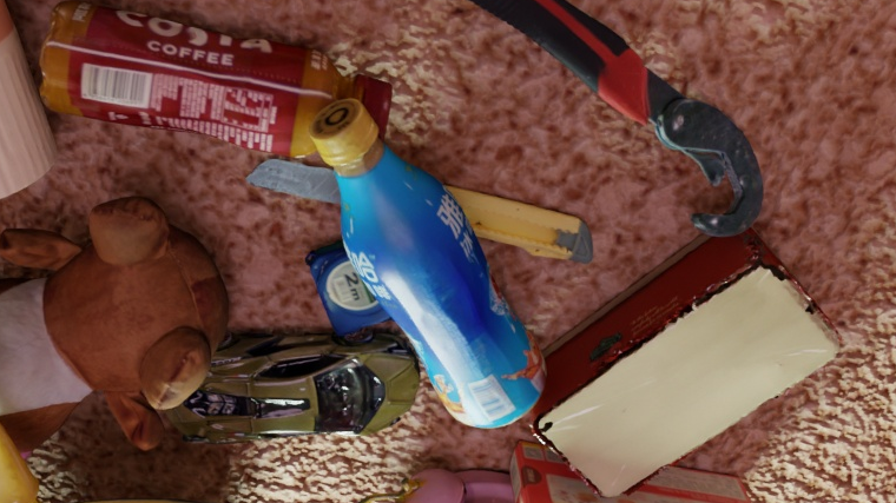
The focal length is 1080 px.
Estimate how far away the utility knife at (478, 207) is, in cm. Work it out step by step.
Edges: (260, 163), (592, 244)
Actual size across the line of sight ≈ 19.5 cm
Apparent size = √((592 − 260)² + (244 − 163)²) = 342 px
Distance = focal length × actual size / apparent size = 1080 × 19.5 / 342 = 61.6 cm
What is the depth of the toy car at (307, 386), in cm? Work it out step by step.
Edges: (167, 411), (409, 408)
Actual size across the line of sight ≈ 14.8 cm
Apparent size = √((409 − 167)² + (411 − 408)²) = 242 px
Distance = focal length × actual size / apparent size = 1080 × 14.8 / 242 = 66.0 cm
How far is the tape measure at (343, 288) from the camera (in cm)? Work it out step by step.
Edges: (329, 244), (363, 329)
Actual size across the line of sight ≈ 5.4 cm
Apparent size = √((363 − 329)² + (329 − 244)²) = 92 px
Distance = focal length × actual size / apparent size = 1080 × 5.4 / 92 = 63.4 cm
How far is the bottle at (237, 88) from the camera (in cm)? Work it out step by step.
Edges: (40, 51), (388, 119)
Actual size across the line of sight ≈ 18.3 cm
Apparent size = √((388 − 40)² + (119 − 51)²) = 355 px
Distance = focal length × actual size / apparent size = 1080 × 18.3 / 355 = 55.7 cm
